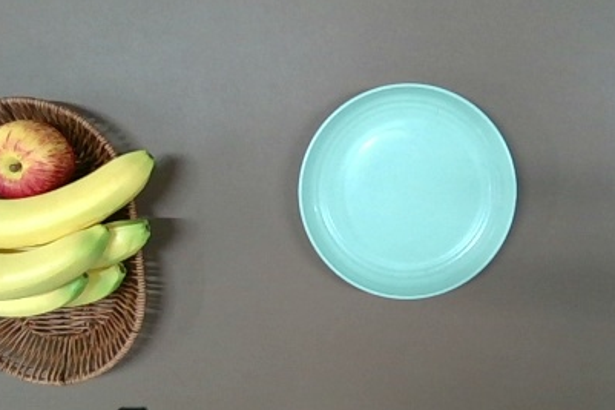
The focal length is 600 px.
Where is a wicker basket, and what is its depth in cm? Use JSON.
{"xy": [71, 344], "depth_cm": 60.0}
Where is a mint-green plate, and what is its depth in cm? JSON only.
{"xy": [408, 172], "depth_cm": 56.0}
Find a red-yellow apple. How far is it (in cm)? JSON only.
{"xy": [26, 160], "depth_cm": 51.0}
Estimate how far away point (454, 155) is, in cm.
55.5
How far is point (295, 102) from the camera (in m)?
0.558
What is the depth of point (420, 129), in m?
0.552
